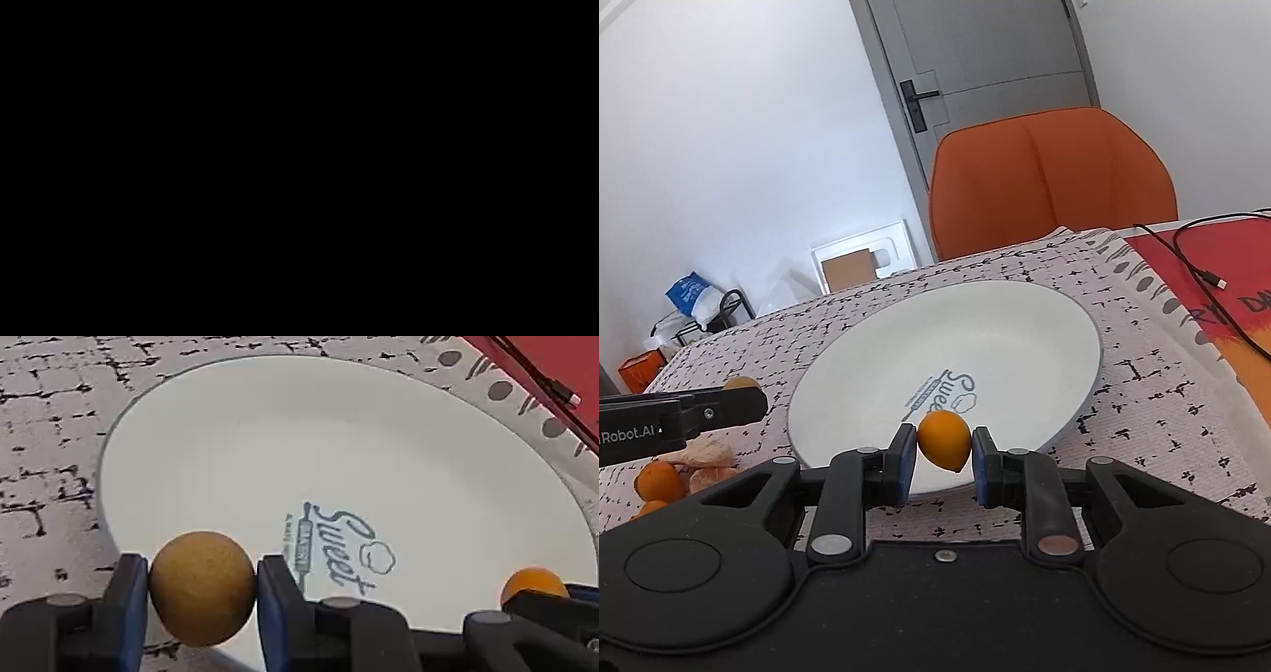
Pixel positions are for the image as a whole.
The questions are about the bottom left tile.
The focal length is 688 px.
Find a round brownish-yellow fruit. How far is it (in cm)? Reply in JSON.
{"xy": [202, 587], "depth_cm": 13.5}
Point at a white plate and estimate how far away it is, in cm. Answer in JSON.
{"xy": [305, 429], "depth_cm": 33.0}
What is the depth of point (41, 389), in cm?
35.2
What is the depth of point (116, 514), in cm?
23.7
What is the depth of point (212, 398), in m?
0.317
